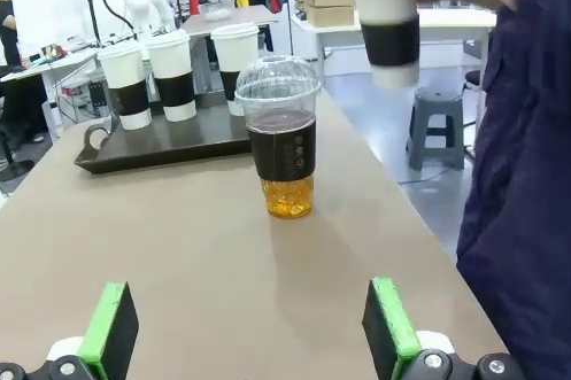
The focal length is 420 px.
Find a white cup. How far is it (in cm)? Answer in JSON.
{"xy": [236, 41], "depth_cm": 70.5}
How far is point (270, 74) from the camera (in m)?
0.403
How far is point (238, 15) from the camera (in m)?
2.647
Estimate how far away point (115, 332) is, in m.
0.112
